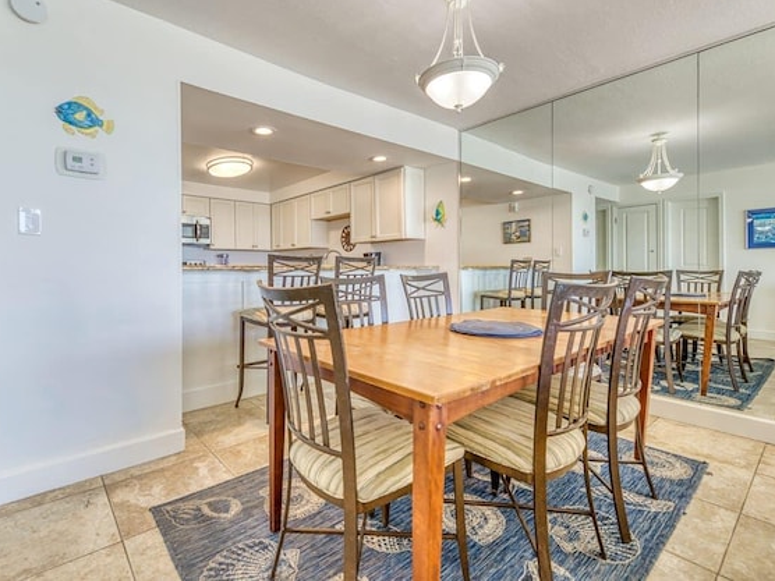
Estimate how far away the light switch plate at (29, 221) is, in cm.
174.4
